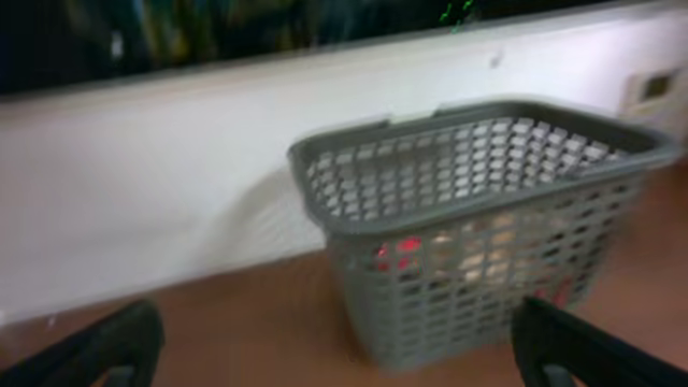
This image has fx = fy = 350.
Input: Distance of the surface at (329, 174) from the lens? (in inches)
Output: Roughly 22.3 inches.
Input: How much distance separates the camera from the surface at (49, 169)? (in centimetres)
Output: Roughly 56.9 centimetres.
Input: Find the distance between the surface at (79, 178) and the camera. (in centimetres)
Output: Roughly 58.5 centimetres.
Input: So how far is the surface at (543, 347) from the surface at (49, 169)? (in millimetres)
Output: Roughly 726 millimetres.
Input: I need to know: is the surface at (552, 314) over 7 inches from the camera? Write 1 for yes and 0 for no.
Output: 0
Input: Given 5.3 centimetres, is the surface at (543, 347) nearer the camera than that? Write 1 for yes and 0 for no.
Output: 0
